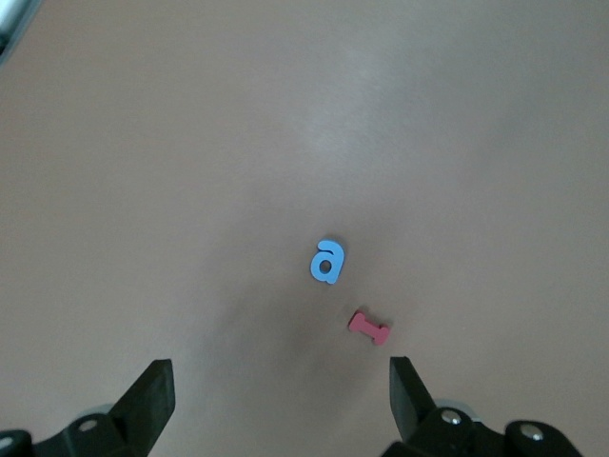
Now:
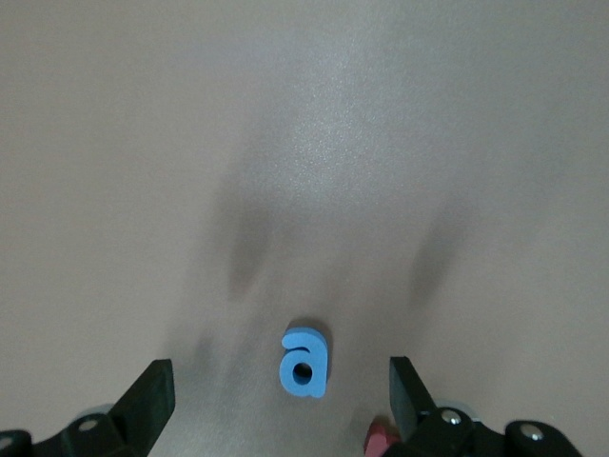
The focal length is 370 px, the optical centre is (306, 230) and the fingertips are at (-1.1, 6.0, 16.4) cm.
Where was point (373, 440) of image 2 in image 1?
[356, 317]
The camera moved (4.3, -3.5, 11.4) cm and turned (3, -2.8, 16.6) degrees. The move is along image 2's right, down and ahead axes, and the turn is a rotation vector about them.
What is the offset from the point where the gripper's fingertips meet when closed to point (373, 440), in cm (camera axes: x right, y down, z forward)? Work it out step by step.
Same point in image 1: (356, 317)
Lens distortion: small
Corrected for the turn = (356, 317) rotated by (-3, 2.8, -16.6) degrees = (401, 317)
Shift in y = 317 - 440 = -123 px
Pixels from centre = 317 - 230 = 87 px
Depth = (focal length · move down - pixels from centre · move ahead) / shift = (370 · (-3.5) - 87 · 11.4) / (-123) = (-1295 - 991.8) / (-123) = -2286.8 / (-123) = 18.6 cm
Right of the camera = (x - centre x) · depth / focal length = (373 - 306) · 18.6 / 370 = 3.4 cm
Down from the camera = (y - centre y) · depth / focal length = (440 - 230) · 18.6 / 370 = 10.6 cm
From the fingertips = (right, down, depth) - fingertips = (3.4, 10.6, 18.6) - (-1.1, 6.0, 16.4) = (4.5, 4.6, 2.2) cm
Would closing now pinch that exact spot? no
